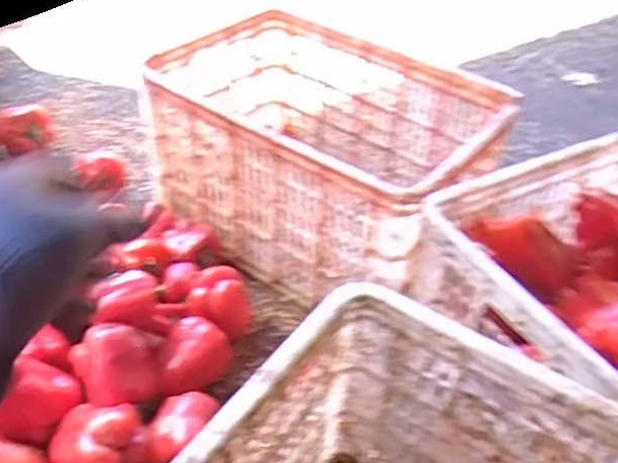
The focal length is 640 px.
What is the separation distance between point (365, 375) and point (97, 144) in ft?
2.685

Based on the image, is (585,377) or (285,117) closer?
(585,377)

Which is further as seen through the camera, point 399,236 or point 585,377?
point 399,236

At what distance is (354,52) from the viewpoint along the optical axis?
3.425ft

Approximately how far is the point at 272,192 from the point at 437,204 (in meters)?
0.256

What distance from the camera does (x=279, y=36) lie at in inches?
43.21

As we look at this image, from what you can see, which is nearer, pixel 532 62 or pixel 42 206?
pixel 42 206

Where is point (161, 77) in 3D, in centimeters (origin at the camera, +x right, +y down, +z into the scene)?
(-22.1, -23.0, 94.7)

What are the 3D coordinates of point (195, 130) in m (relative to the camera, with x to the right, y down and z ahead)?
(-0.163, -0.146, 0.915)

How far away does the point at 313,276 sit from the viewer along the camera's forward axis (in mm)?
918

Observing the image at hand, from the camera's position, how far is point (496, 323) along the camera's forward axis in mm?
658

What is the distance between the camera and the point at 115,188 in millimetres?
1060

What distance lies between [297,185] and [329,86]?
326 mm

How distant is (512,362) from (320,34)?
689 mm

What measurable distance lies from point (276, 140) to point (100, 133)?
606 millimetres

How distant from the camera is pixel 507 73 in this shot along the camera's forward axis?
1.354 meters

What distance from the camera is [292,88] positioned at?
3.756ft

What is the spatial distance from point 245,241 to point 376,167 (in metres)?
0.282

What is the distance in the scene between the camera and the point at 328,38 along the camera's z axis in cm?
106.0

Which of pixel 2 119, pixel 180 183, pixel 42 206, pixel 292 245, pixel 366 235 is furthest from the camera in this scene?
pixel 2 119

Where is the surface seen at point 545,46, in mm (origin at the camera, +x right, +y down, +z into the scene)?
(526, -413, 1421)

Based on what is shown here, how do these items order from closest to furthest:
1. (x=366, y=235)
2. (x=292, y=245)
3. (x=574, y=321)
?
(x=574, y=321) → (x=366, y=235) → (x=292, y=245)

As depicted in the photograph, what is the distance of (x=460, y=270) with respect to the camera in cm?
67.6
